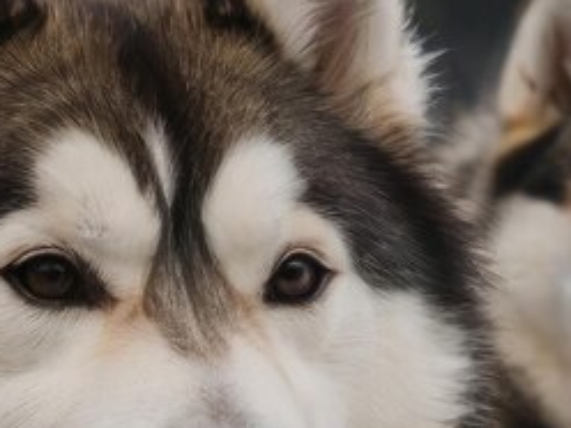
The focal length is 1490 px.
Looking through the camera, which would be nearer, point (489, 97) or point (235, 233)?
point (235, 233)

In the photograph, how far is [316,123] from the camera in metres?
1.99

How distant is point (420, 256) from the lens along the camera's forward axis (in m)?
2.00

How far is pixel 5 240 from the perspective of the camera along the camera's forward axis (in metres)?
1.74

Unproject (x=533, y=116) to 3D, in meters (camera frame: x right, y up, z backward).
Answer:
(0.60, 0.23, -3.62)

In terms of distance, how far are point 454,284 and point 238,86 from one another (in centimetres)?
40

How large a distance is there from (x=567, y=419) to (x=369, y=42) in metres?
1.44

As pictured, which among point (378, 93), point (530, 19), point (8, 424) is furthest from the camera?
point (530, 19)

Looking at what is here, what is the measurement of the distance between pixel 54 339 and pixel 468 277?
632mm

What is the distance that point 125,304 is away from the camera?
5.78 feet

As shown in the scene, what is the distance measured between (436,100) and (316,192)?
1.63 feet

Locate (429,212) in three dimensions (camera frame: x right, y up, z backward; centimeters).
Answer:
(20, 0, -206)

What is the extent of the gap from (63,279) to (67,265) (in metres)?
0.02

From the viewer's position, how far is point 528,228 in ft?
11.2

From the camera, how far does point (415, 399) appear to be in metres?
1.89

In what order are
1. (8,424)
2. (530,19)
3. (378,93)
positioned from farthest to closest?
(530,19)
(378,93)
(8,424)

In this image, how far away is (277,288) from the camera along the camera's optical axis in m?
1.84

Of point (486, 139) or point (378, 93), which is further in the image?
point (486, 139)

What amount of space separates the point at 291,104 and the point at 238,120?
115mm

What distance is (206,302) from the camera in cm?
176

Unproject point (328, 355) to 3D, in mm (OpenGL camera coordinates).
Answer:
(53, -174, -1825)

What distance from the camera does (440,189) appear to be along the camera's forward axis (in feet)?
6.98

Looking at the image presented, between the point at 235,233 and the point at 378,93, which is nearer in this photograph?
the point at 235,233
